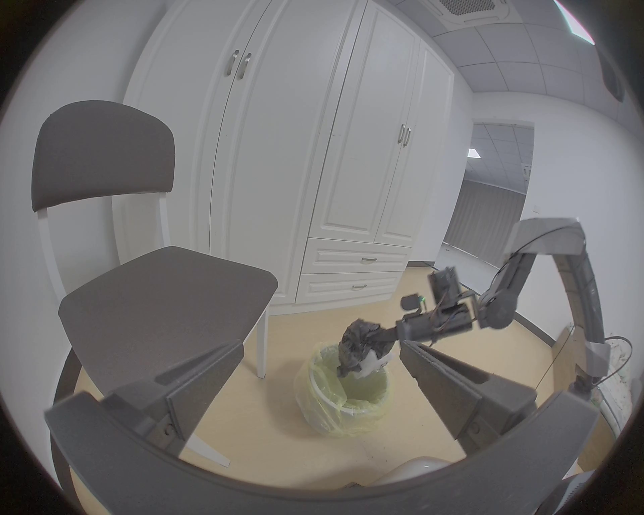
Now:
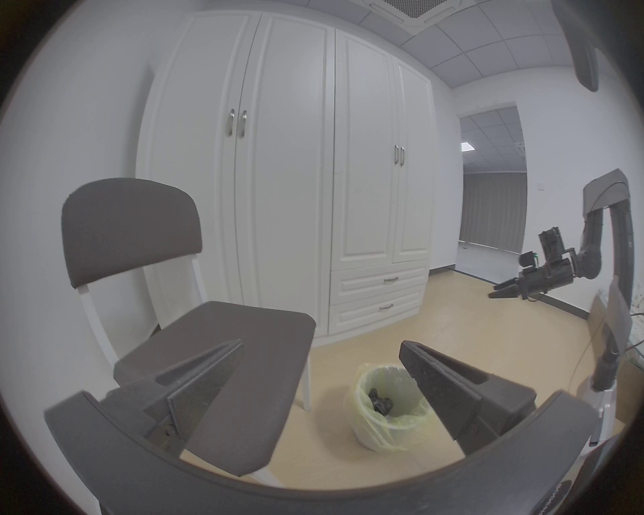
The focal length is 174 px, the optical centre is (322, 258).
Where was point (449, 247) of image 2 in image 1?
[432, 244]
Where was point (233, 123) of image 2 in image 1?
[234, 64]
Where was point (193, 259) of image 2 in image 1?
[161, 198]
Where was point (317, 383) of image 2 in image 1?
[275, 351]
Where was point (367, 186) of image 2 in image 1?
[364, 157]
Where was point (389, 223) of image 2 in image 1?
[378, 202]
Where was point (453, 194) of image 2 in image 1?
[449, 194]
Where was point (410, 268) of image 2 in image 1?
[390, 252]
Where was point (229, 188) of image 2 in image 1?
[214, 129]
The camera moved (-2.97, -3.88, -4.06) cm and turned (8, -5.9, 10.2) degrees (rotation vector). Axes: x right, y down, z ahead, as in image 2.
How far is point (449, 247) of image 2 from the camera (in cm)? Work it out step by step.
In image 1: (432, 244)
Lens distortion: too large to triangulate
Estimated depth ~ 217.6 cm
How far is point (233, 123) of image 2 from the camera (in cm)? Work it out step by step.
In image 1: (234, 64)
Lens distortion: too large to triangulate
Estimated depth ~ 50.0 cm
